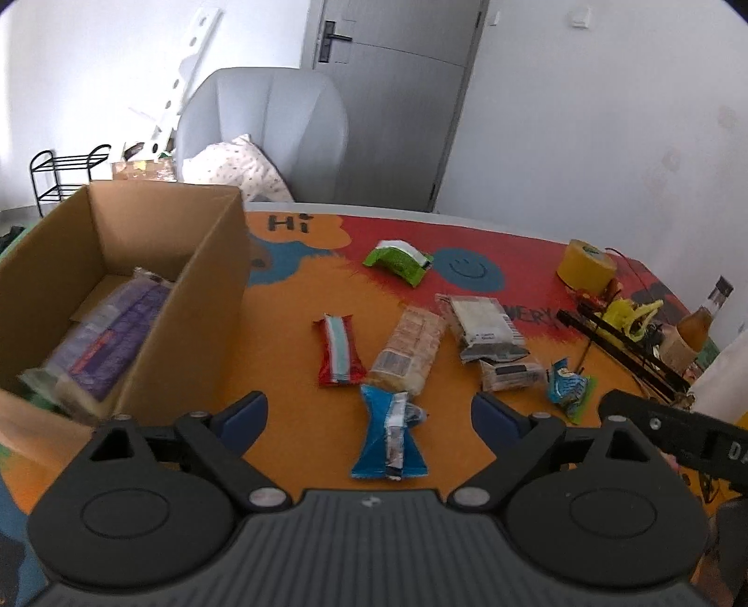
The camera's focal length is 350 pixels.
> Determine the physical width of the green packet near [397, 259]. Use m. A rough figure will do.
0.04
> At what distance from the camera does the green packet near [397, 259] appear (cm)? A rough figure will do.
36
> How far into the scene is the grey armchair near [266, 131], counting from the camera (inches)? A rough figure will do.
34
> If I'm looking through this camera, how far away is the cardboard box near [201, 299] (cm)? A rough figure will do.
18
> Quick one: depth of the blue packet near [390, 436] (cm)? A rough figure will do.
19
